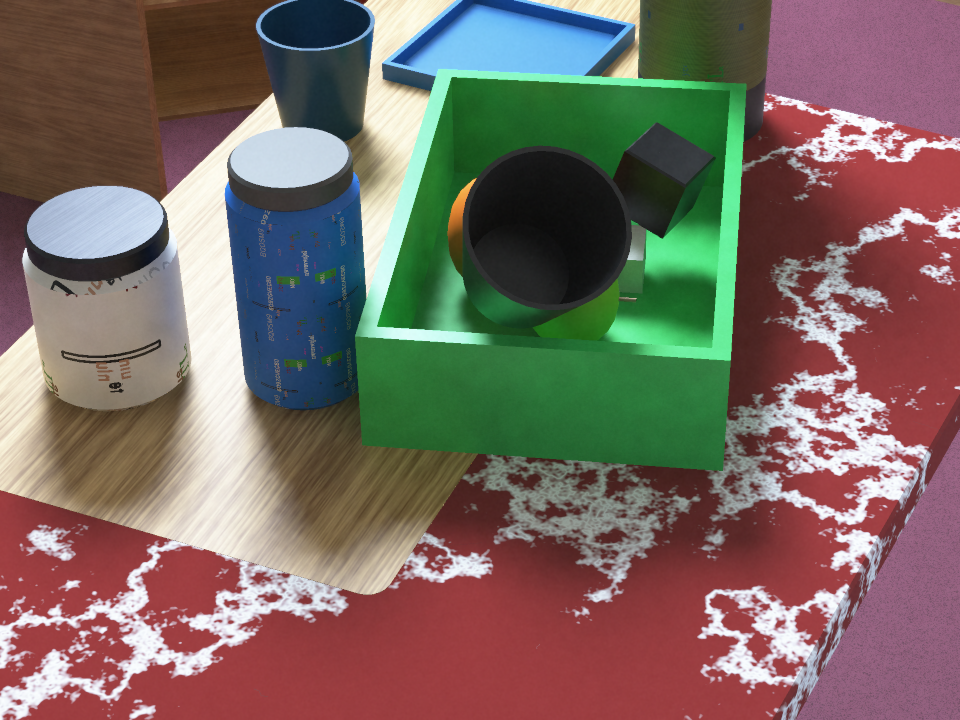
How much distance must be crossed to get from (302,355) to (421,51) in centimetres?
43.7

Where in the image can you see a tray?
(509, 42)

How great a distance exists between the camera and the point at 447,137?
1.31 m

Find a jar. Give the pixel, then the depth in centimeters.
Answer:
(296,265), 108.6 centimeters

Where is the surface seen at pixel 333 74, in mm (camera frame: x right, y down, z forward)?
(-98, -191, 1350)

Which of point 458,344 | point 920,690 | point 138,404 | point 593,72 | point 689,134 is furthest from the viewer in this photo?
point 920,690

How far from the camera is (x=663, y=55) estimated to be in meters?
1.35

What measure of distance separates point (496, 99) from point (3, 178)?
1.48m

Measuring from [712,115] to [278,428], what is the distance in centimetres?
36.6

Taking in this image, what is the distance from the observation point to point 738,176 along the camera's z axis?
47.45 inches

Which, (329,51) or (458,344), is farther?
(329,51)

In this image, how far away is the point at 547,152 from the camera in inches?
42.44

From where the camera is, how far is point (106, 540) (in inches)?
41.96

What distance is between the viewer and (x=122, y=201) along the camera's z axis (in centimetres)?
113.8

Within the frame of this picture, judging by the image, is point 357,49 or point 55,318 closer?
point 55,318

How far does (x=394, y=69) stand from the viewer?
4.773ft

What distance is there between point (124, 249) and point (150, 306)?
0.126ft

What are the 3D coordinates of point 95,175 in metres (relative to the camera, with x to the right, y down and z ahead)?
(-0.490, -0.235, 2.574)

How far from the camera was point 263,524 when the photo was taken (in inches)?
42.27
